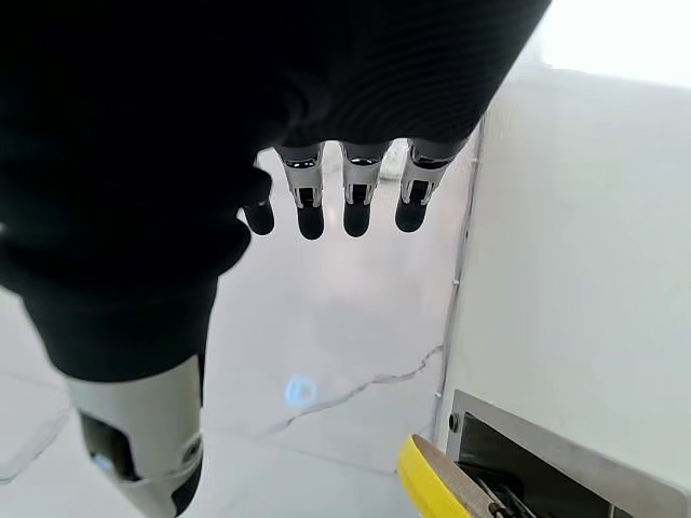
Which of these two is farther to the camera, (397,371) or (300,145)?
(397,371)

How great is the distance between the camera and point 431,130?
8.8 centimetres

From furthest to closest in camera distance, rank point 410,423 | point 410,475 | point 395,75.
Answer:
1. point 410,423
2. point 410,475
3. point 395,75

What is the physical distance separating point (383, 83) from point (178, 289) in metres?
0.06

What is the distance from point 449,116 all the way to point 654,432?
214 mm

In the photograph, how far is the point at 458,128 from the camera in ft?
0.29

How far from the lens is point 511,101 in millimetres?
523

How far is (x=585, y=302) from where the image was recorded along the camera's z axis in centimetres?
25.6

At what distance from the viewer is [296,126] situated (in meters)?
0.08

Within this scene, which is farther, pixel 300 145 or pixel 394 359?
pixel 394 359

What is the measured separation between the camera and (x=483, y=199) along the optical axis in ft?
1.90

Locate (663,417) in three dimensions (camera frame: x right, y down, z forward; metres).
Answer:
(0.177, 0.074, 0.175)

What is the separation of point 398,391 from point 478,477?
20.3 cm

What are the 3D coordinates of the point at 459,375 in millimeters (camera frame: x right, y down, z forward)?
(208, 156, 533)

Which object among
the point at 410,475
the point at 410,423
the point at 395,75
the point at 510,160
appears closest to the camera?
the point at 395,75

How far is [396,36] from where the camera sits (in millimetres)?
58

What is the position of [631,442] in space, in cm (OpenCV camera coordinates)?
(17.4, 9.6, 19.2)

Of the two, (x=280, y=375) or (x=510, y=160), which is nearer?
(x=510, y=160)

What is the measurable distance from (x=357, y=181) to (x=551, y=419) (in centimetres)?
25.6

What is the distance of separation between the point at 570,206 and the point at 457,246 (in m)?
0.35

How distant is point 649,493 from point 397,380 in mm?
467

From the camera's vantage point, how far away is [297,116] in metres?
0.07

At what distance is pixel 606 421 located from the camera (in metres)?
0.21
